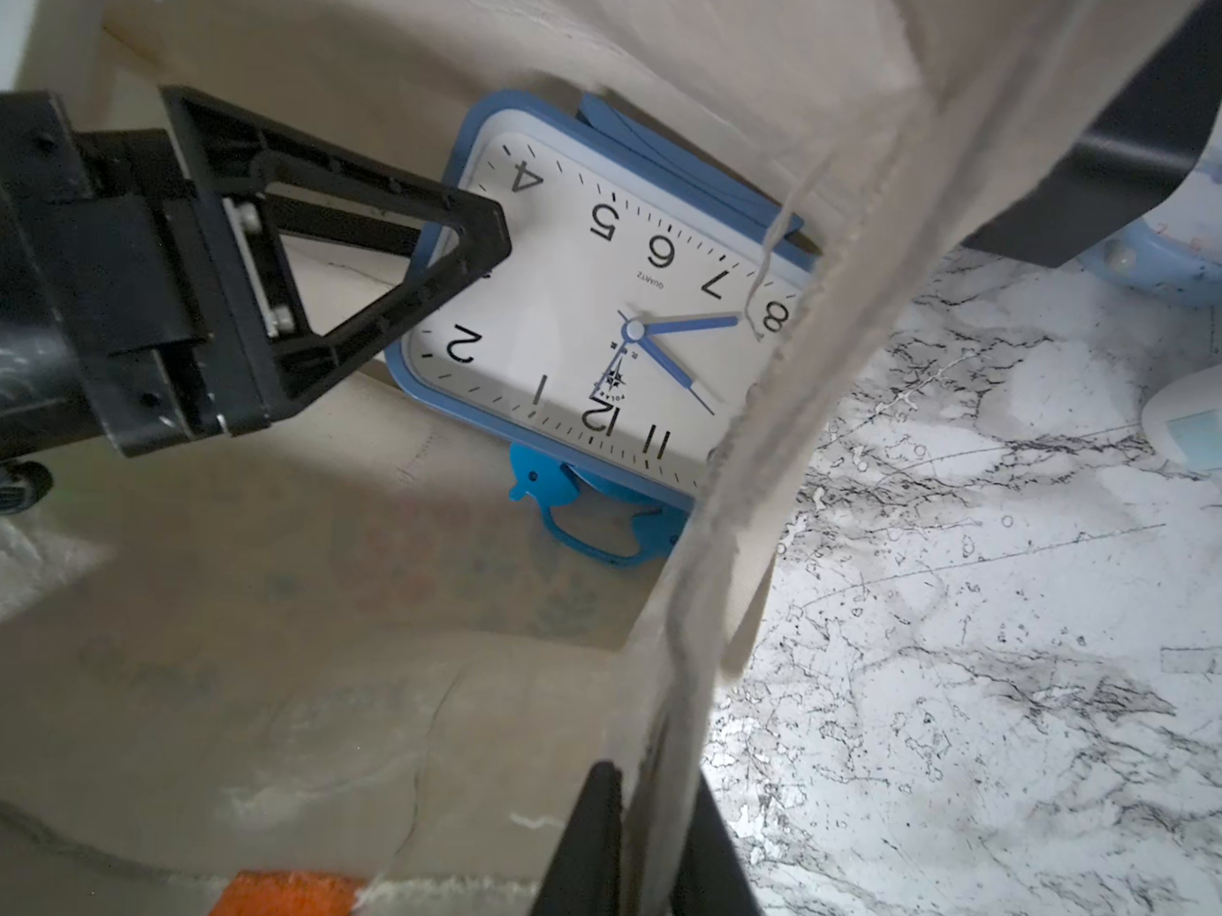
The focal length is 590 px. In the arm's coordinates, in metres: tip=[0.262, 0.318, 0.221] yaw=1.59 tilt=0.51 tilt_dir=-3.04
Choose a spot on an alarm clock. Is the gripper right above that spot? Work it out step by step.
Alarm clock: at (615, 318)
Going straight down, the gripper lands at: (653, 805)
Error right in the image ≈ -0.018 m
Error up in the image ≈ 0.101 m
Image right, in the arm's axes = (cos(yaw), sin(yaw)) = (cos(1.59), sin(1.59)) = (-0.019, 1.000)
Image up, in the arm's axes = (-sin(yaw), cos(yaw)) = (-1.000, -0.019)
Move = error right × image right + error up × image up = -0.018 × (-0.019, 1.000) + 0.101 × (-1.000, -0.019) = (-0.101, -0.020) m
Target = tip + move = (0.262, 0.318) + (-0.101, -0.020) = (0.161, 0.298) m
Length of the move = √((-0.101)² + (-0.020)²) = 0.103 m
Lined up (within 0.02 m)? 0.103 ≥ 0.02, so no
